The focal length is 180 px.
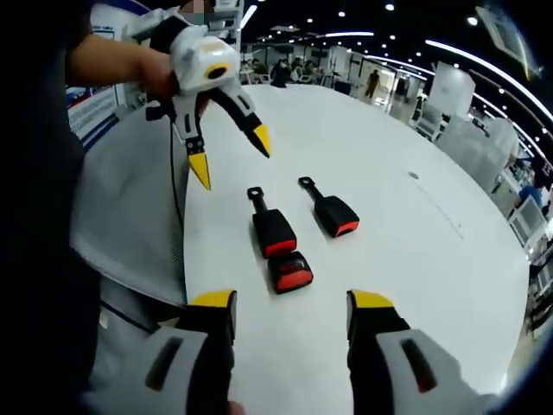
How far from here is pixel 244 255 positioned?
263 mm

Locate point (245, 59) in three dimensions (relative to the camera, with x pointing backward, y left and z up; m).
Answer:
(-4.032, 1.114, 4.624)

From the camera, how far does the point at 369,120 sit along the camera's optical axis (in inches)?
32.23

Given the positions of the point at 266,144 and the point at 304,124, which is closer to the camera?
the point at 266,144

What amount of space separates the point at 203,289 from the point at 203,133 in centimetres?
55.1

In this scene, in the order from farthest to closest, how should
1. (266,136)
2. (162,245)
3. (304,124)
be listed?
(304,124) → (162,245) → (266,136)

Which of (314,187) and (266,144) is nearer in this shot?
(266,144)

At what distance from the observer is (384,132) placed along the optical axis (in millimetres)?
713

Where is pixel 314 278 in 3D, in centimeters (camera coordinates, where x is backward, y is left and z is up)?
(-24.3, -4.6, -9.4)

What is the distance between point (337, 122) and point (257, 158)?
18.94 inches

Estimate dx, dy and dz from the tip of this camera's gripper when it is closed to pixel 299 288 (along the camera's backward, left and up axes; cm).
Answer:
(-10.2, -1.8, -4.0)

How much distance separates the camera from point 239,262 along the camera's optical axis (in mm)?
254

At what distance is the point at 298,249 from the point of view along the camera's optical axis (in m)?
0.275

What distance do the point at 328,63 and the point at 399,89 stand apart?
244.6 centimetres

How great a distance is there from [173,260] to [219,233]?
0.093 m

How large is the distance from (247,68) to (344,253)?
225.85 inches

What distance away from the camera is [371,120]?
82.9 centimetres

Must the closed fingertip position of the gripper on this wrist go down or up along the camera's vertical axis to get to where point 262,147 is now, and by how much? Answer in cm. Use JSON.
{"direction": "up", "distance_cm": 14.2}

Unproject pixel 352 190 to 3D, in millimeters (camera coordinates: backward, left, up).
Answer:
(-382, -153, 47)

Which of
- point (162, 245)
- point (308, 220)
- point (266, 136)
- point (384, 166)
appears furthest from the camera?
point (384, 166)

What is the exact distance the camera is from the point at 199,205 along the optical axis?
1.074 feet

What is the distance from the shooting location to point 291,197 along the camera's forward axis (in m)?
0.355

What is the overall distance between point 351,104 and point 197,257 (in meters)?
1.343

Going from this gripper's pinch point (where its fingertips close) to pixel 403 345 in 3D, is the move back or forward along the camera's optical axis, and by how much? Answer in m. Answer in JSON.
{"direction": "back", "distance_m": 0.081}

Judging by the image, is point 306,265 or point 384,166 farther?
point 384,166

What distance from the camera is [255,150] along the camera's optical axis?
0.478 meters

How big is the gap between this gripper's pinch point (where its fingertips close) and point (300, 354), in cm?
11.9
